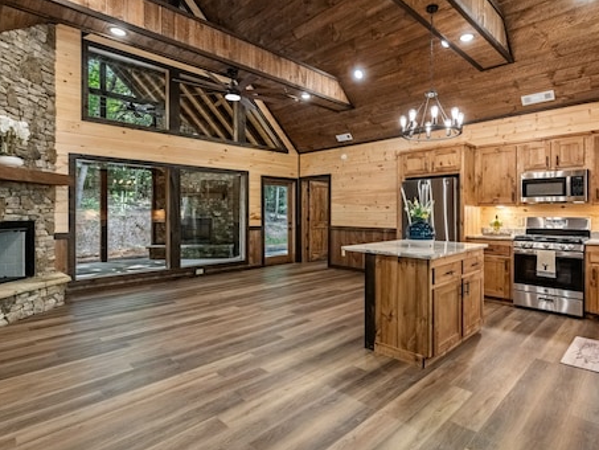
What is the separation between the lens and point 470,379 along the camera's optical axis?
8.91 ft

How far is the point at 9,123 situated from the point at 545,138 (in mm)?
6894

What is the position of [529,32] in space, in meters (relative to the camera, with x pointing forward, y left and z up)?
(4.02, -2.82, 2.36)

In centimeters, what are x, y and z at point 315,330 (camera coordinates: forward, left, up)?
(389, -19, -111)

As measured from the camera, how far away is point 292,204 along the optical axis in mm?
8738

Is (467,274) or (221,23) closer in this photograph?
(467,274)

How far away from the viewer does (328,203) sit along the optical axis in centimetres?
835

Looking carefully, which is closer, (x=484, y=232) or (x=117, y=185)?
(x=484, y=232)

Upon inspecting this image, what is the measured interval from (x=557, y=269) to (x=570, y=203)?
967 mm

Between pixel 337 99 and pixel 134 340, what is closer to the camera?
pixel 134 340

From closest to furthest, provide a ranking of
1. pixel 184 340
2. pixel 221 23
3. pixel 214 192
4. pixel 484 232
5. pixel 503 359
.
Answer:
pixel 503 359 < pixel 184 340 < pixel 484 232 < pixel 221 23 < pixel 214 192

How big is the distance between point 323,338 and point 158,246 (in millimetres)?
6291

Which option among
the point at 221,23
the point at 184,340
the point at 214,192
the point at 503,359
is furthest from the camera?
the point at 214,192

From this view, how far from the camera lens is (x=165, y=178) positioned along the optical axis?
684 centimetres

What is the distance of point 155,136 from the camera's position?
21.3 ft

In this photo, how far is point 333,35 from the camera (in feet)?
17.5

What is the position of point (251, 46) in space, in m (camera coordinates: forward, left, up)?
(5.26, 0.68, 2.63)

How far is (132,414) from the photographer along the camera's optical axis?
245 cm

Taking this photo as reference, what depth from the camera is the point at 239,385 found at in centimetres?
276

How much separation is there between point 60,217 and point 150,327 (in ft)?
8.88

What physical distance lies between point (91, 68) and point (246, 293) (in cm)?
442

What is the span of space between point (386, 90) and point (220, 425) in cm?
545

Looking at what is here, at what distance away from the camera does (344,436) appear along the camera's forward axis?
2.12 meters
